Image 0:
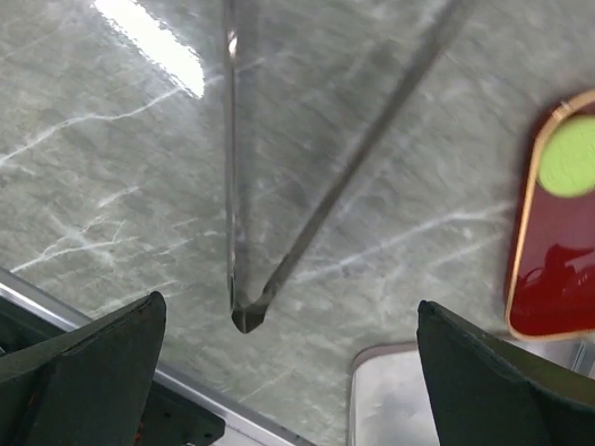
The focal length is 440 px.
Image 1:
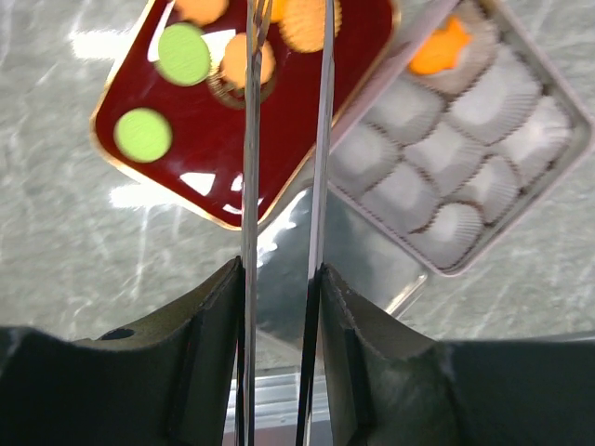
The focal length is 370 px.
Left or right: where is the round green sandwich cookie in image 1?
left

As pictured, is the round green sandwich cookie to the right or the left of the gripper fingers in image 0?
right

